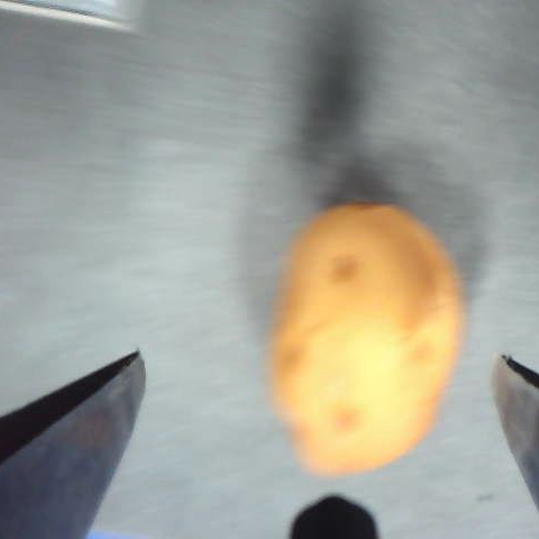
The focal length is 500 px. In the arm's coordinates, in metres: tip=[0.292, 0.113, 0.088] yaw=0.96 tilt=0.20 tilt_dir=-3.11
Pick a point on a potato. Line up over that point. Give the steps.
Potato: pixel (367, 332)
Going straight down, the gripper lands at: (337, 332)
Gap right in the image ~ 0.009 m
Gap up in the image ~ 0.000 m
Image right, in the arm's axes = (cos(yaw), sin(yaw)) = (cos(0.96), sin(0.96)) = (0.574, 0.819)
Image up, in the arm's axes = (-sin(yaw), cos(yaw)) = (-0.819, 0.574)
Move = gap right * image right + gap up * image up = 0.009 * (0.574, 0.819) + 0.000 * (-0.819, 0.574) = (0.005, 0.007) m
Goal = tip + move = (0.292, 0.113) + (0.005, 0.007) = (0.297, 0.120) m
Distance to move = sqrt(0.005**2 + 0.007**2) = 0.009 m
Lined up before moving (within 0.02 m)? 0.009 < 0.02, so yes
